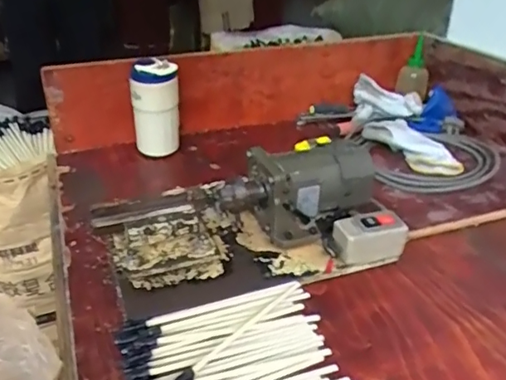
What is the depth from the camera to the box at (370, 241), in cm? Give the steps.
Edge pixels: (334, 244), (408, 229)
Physical size across the view ~ 9.6 cm
Apparent size = sqrt((408 - 334)**2 + (244 - 229)**2) = 76 px
Focal length ~ 520 px
Distance from the camera = focal length * physical size / apparent size = 520 * 9.6 / 76 = 65.7 cm
